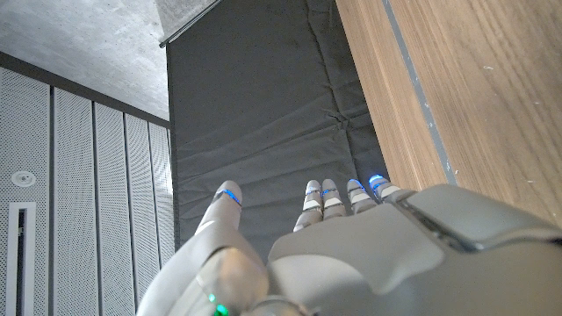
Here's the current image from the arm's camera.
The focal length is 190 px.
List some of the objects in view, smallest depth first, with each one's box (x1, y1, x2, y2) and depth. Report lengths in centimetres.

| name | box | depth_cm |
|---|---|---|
| brown wooden panel | [337, 0, 446, 190] | 32.1 |
| black fabric backdrop | [167, 0, 387, 261] | 75.9 |

